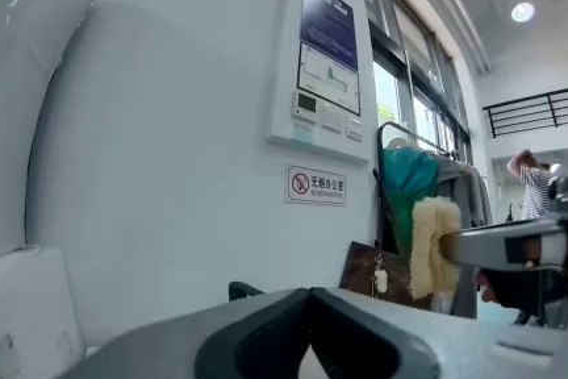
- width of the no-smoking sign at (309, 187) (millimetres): 111
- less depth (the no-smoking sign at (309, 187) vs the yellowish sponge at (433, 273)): yellowish sponge
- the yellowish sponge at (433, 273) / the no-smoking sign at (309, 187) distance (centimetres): 50.3
